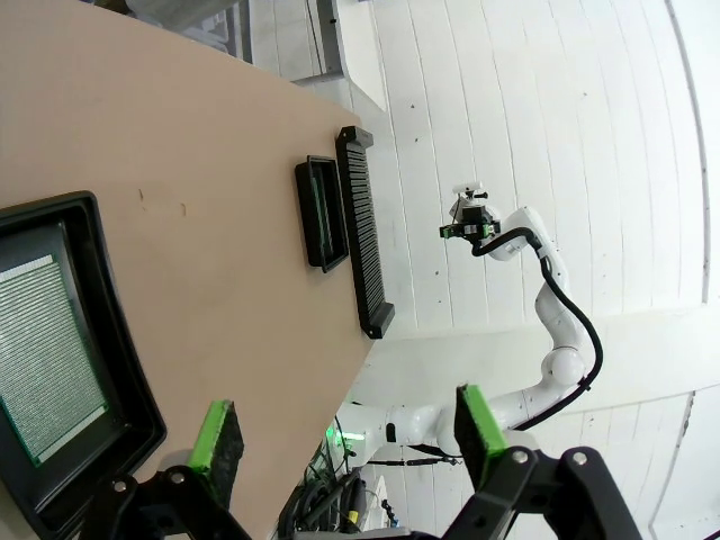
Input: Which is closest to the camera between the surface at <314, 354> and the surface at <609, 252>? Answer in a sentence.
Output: In this photo, of the surface at <314, 354> and the surface at <609, 252>, the one closer to the camera is the surface at <314, 354>.
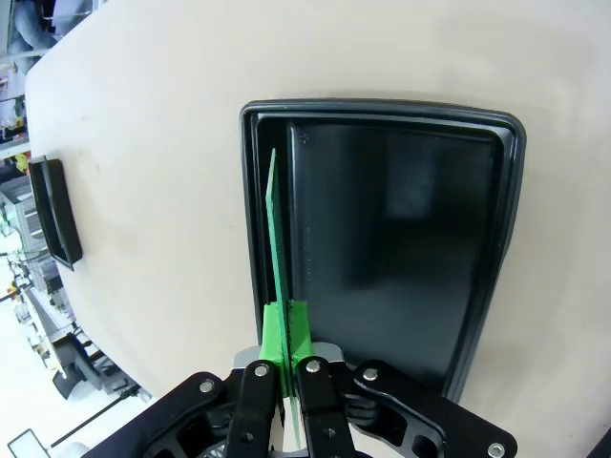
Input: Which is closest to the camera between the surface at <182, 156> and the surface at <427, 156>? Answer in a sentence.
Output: In this photo, of the surface at <182, 156> and the surface at <427, 156>, the one closer to the camera is the surface at <427, 156>.
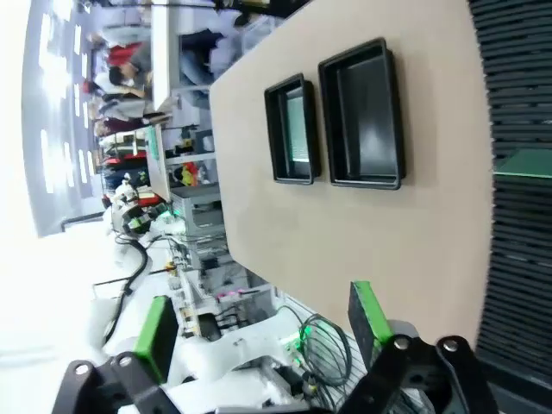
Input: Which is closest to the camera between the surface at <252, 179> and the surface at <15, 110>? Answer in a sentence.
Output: In this photo, of the surface at <252, 179> and the surface at <15, 110>, the one closer to the camera is the surface at <252, 179>.
